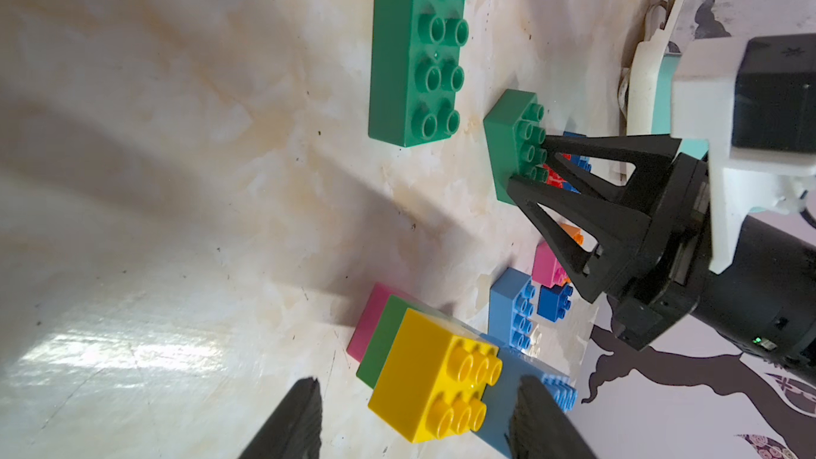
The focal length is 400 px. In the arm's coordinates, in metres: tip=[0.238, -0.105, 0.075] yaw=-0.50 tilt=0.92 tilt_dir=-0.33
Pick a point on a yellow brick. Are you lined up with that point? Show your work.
Yellow brick: pixel (442, 365)
Going straight down, the gripper lands at: (262, 300)
Error right in the picture: about 0.025 m
Error up in the picture: about -0.012 m
Picture right, in the arm's axes = (cos(yaw), sin(yaw)) = (cos(-0.50), sin(-0.50)) = (0.878, -0.479)
Picture up, in the arm's axes = (-sin(yaw), cos(yaw)) = (0.479, 0.878)
Move = error right * picture right + error up * picture up = 0.025 * (0.878, -0.479) + (-0.012) * (0.479, 0.878) = (0.016, -0.023) m
New position = tip + move = (0.238, -0.105) + (0.016, -0.023) = (0.254, -0.128) m
Length of the move = sqrt(0.016^2 + (-0.023)^2) = 0.028 m
Lined up (within 0.02 m)? 0.028 >= 0.02, so no
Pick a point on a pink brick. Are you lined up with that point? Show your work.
Pink brick: pixel (549, 273)
Going straight down, the gripper lands at: (262, 300)
Error right in the picture: about 0.255 m
Error up in the picture: about -0.112 m (measured in the arm's xy plane; from this camera angle, the point appears above the landing spot)
Picture right, in the arm's axes = (cos(yaw), sin(yaw)) = (cos(-0.50), sin(-0.50)) = (0.878, -0.479)
Picture up, in the arm's axes = (-sin(yaw), cos(yaw)) = (0.479, 0.878)
Move = error right * picture right + error up * picture up = 0.255 * (0.878, -0.479) + (-0.112) * (0.479, 0.878) = (0.170, -0.220) m
New position = tip + move = (0.238, -0.105) + (0.170, -0.220) = (0.408, -0.325) m
Length of the move = sqrt(0.170^2 + (-0.220)^2) = 0.278 m
Lined up (within 0.02 m)? 0.278 >= 0.02, so no
